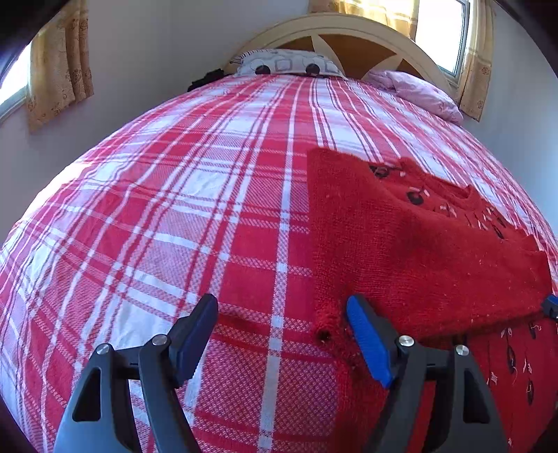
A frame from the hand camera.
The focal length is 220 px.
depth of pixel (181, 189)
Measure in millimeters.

196 millimeters

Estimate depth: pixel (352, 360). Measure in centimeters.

9.7 centimeters

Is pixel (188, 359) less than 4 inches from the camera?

yes

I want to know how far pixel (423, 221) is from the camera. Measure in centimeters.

13.9 centimeters

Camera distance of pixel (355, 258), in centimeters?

12.9 centimeters

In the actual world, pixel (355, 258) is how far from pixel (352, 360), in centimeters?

6.2 centimeters

